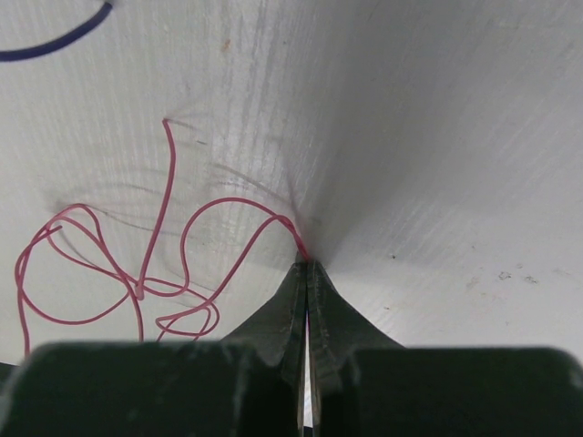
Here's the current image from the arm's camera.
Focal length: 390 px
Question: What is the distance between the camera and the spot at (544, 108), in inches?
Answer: 3.4 inches

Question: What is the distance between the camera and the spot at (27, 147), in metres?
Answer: 0.122 metres

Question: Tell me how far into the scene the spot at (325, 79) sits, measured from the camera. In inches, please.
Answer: 3.6 inches

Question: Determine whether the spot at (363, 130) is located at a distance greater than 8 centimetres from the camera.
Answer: yes

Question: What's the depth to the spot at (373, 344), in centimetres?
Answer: 7.2 centimetres

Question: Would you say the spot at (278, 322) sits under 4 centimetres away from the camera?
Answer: no

